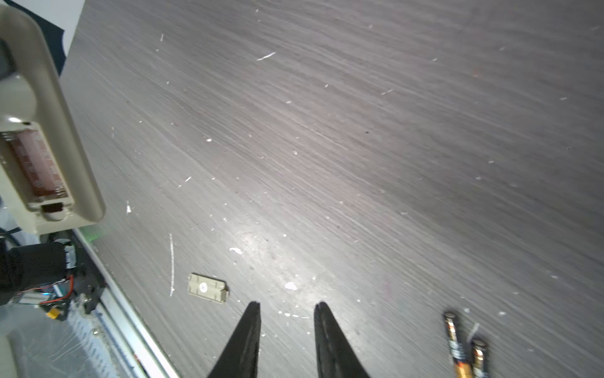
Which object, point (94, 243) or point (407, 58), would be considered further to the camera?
point (94, 243)

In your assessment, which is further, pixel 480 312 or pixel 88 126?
pixel 88 126

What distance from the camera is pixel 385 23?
19.8cm

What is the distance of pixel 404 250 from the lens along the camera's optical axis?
0.185 meters

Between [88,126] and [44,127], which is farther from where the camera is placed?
[88,126]

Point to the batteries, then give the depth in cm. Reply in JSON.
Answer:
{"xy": [457, 347], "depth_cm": 16.2}

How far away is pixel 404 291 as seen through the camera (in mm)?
184

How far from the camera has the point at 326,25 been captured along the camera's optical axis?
220 millimetres

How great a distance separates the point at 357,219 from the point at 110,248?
0.386m

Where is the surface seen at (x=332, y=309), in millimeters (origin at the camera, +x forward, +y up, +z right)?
(206, -108, 44)

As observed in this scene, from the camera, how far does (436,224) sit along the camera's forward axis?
17.8 centimetres

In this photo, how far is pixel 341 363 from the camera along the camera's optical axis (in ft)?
0.197

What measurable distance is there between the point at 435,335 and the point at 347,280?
0.078m

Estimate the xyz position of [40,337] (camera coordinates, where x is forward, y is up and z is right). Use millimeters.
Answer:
(404, -264, -477)

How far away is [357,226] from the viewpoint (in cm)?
20.1

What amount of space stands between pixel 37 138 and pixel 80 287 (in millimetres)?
336

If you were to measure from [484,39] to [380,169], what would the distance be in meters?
0.123

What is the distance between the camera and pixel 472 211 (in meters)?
0.169
